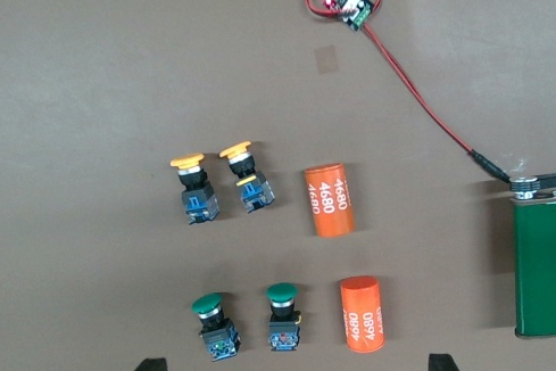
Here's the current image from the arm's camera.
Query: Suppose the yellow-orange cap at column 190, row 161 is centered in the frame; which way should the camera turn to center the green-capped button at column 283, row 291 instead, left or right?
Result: right
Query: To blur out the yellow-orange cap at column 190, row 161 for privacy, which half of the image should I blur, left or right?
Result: left
